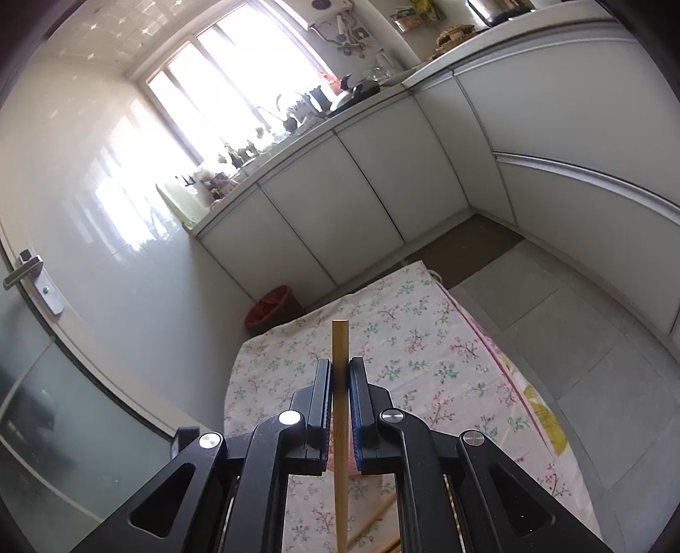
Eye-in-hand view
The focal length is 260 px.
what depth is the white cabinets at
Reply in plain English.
Estimated at 1075 mm.
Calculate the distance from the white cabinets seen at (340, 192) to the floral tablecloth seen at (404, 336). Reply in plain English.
Around 798 mm.
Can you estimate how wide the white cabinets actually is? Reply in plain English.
It's about 388 mm across.
